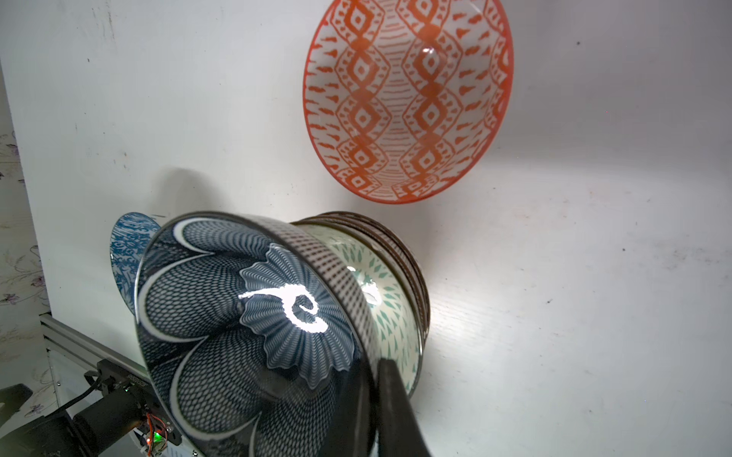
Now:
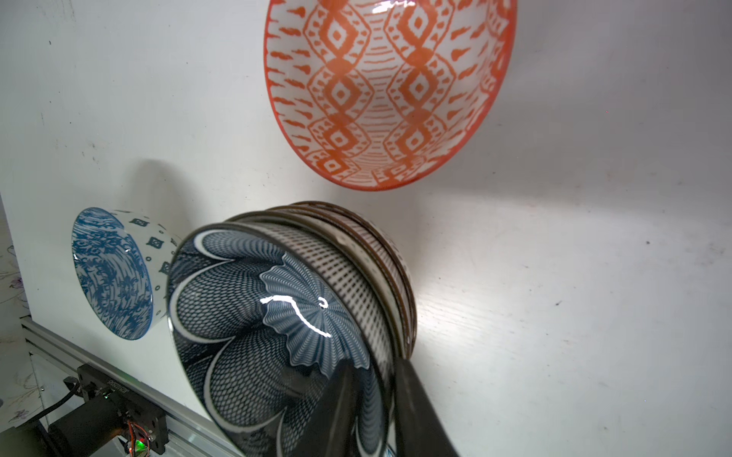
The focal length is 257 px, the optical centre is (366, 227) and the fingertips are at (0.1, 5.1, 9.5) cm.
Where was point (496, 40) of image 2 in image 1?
[496, 87]
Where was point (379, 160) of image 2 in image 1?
[396, 176]
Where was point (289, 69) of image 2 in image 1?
[322, 99]
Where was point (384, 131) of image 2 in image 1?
[400, 151]
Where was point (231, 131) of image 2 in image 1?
[259, 146]
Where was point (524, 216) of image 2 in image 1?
[520, 225]
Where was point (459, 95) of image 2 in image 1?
[466, 124]
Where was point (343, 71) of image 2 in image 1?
[365, 99]
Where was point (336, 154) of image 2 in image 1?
[360, 171]
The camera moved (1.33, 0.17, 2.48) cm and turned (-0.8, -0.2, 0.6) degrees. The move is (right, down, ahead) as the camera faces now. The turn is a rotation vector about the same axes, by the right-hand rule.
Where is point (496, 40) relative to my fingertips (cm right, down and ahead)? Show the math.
Same point in image 1: (496, 87)
Lens distortion: small
Corrected for the turn = (496, 87) rotated by (0.8, 0.2, -0.6) degrees = (497, 81)
Parallax in y = 81 - 40 = 41 px
Pixels from centre = 81 - 227 = -146 px
Depth = (focal length * move down - pixels from centre * move ahead) / parallax = (257 * 0.17 - (-146) * 2.48) / 41 = (43.69 - (-362.08)) / 41 = 405.77 / 41 = 9.9 cm
Right of the camera ~ 5.0 cm
Down from the camera ~ -6.7 cm
From the fingertips = (right, down, depth) - fingertips = (5.0, -6.7, 9.9) - (0.1, 5.1, 9.5) = (4.9, -11.8, 0.4) cm
Between the fingers? no
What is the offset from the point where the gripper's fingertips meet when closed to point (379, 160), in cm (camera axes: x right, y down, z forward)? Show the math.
Same point in image 1: (396, 176)
Lens distortion: small, but non-square pixels can throw off triangulation
Depth ~ 14.6 cm
Right of the camera ~ 0.7 cm
Down from the camera ~ -3.5 cm
From the fingertips = (right, down, depth) - fingertips = (0.7, -3.5, 14.6) - (0.1, 5.1, 9.5) = (0.6, -8.6, 5.1) cm
Between the fingers? no
